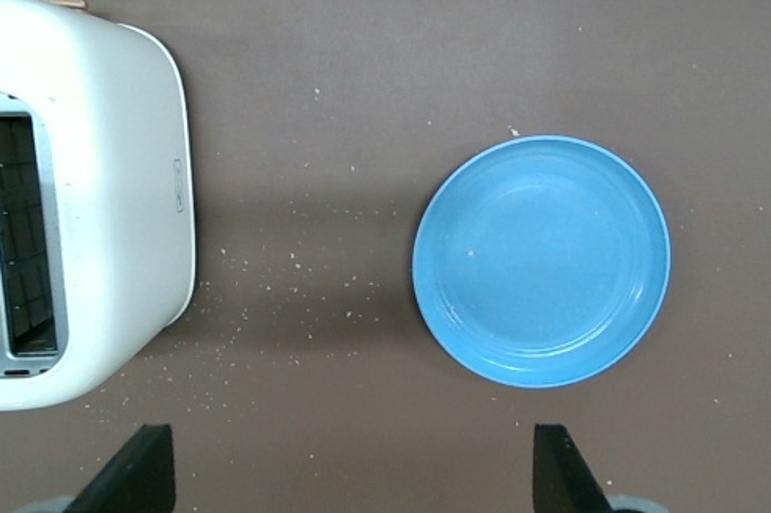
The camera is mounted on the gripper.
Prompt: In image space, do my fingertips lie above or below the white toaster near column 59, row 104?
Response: The fingertips appear below the white toaster near column 59, row 104 in the image.

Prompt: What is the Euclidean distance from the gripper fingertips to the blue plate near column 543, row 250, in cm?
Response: Distance is 34.4 cm.

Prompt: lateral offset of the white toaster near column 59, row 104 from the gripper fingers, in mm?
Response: Roughly 157 mm left for the white toaster near column 59, row 104.

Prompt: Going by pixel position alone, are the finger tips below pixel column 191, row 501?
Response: No.

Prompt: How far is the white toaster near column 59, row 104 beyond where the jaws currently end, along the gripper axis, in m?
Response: Still 0.147 m.

